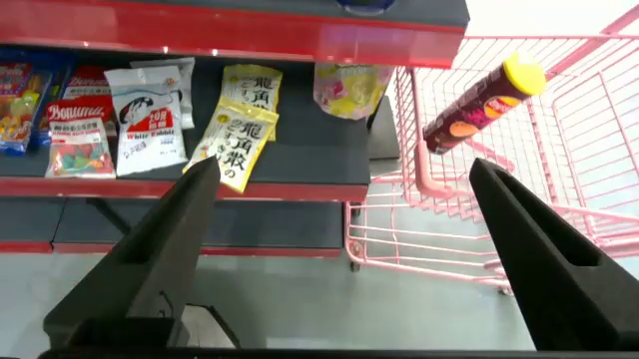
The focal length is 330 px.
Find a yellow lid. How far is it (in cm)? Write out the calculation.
Location: (524, 74)
Opposite edges: (510, 56), (542, 93)
Apparent size = √((542 - 510)² + (93 - 56)²) = 49 px
Real size ≈ 6.7 cm
Distance from the camera = focal length · real size / apparent size = 330 · 6.7 / 49 = 45.1 cm
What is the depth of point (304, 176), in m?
0.68
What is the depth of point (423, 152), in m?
0.47
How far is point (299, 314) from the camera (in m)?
1.05
